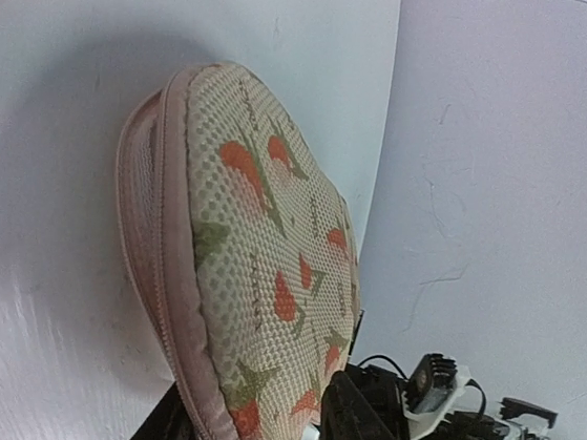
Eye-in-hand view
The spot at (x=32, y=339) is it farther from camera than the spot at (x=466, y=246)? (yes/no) no
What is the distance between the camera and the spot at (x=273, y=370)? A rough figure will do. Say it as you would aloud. four inches
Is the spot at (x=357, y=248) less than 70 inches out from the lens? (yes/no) yes
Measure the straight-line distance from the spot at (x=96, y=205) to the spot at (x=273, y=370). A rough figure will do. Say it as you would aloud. three inches
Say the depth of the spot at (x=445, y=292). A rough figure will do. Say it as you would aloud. twenty-seven inches
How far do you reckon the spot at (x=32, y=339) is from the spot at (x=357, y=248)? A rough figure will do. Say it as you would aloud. twenty-five inches
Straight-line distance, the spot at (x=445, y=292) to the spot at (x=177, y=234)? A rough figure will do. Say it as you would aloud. twenty-eight inches
